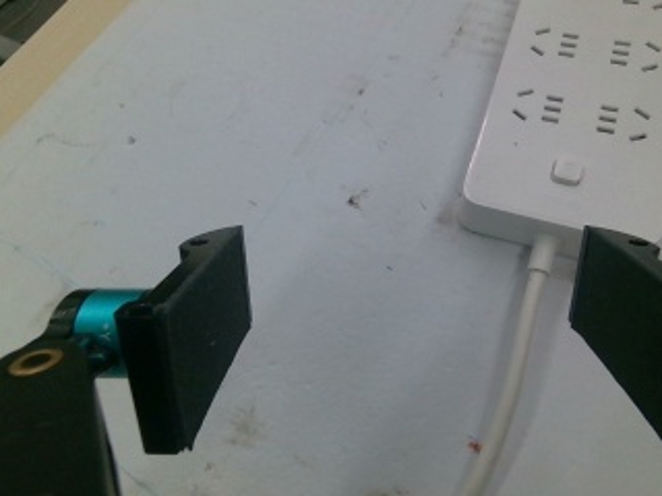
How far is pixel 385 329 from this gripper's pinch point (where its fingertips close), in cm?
10.5

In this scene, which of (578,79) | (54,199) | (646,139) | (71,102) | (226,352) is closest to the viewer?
(226,352)

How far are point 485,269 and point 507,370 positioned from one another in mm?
50

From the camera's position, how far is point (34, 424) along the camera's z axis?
0.06 meters

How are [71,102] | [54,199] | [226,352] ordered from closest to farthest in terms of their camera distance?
[226,352] → [54,199] → [71,102]

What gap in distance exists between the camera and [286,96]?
0.29 meters

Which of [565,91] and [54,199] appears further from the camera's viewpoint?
[54,199]

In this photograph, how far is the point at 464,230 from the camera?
224 mm

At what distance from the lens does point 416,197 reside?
23.7cm

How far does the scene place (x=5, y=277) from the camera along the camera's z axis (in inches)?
10.80

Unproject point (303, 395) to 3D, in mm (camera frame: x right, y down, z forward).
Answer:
(-12, 68, 209)

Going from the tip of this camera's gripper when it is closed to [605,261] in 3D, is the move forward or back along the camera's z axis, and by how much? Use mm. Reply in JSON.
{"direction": "back", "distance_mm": 20}

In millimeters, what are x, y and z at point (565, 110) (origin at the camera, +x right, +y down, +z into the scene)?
(113, -66, 206)

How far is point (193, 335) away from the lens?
82 millimetres

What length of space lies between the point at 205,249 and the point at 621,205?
6.89 inches

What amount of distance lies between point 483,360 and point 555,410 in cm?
3.6

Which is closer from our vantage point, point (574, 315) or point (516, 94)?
point (574, 315)

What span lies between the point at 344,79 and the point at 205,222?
122mm

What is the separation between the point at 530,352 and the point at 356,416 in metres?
0.08

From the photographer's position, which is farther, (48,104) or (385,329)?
(48,104)

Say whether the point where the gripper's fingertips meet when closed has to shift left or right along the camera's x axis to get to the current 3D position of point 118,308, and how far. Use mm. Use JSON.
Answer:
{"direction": "left", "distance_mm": 54}

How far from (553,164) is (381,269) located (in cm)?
9.5

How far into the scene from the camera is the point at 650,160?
18.7cm

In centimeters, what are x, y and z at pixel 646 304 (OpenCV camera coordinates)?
(5.9, 1.1, 7.9)

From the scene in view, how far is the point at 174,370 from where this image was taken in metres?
0.08

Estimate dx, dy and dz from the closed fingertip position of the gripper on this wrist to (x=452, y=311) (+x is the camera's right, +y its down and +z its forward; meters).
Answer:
(0.038, 0.022, 0.097)

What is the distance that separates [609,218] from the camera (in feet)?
0.59
